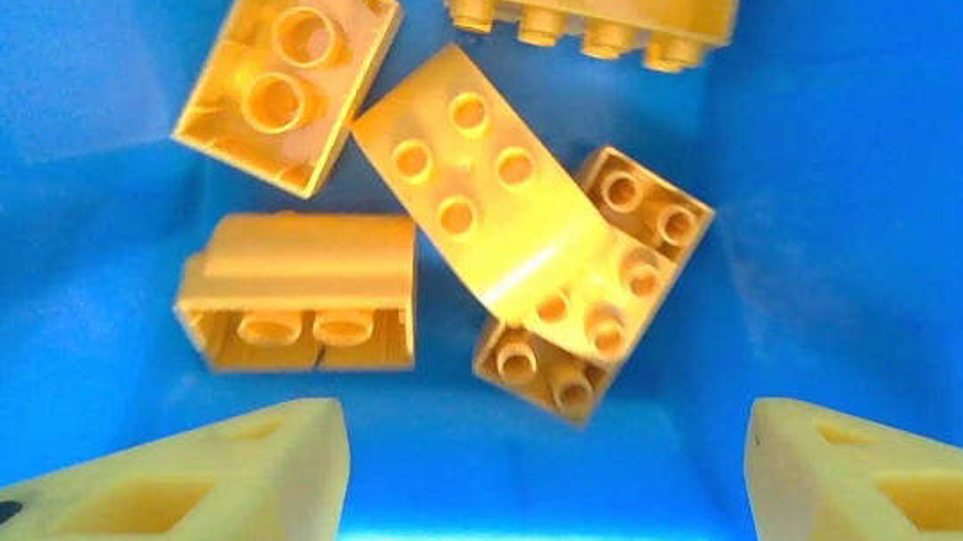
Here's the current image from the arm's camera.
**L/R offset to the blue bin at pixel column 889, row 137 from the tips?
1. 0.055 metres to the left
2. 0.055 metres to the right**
2

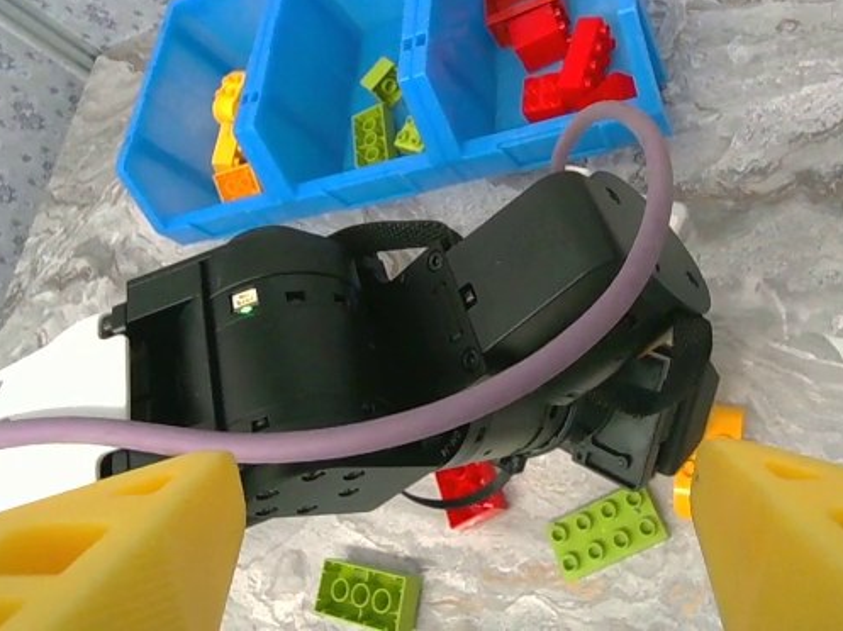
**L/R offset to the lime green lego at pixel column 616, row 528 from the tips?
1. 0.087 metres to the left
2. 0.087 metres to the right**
2

